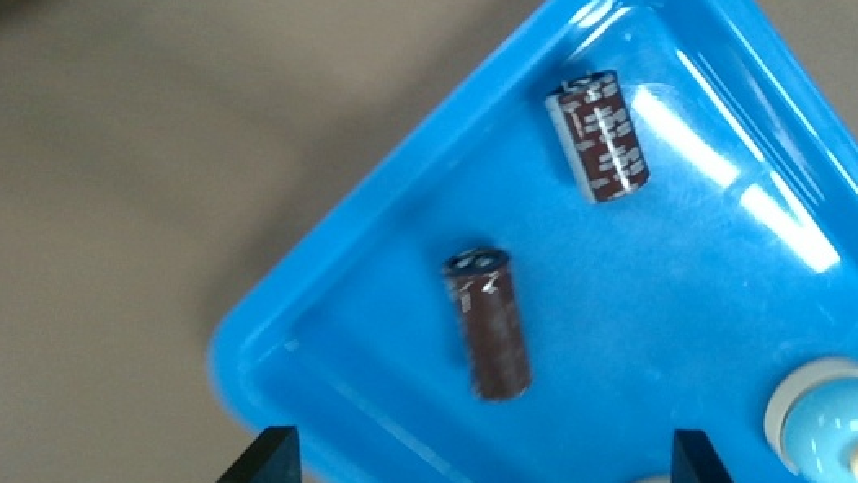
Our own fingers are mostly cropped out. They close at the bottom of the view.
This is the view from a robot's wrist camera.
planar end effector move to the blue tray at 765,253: right 4.9in; up 1.4in
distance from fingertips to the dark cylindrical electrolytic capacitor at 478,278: 3.9in
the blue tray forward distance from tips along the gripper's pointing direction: 5.4in
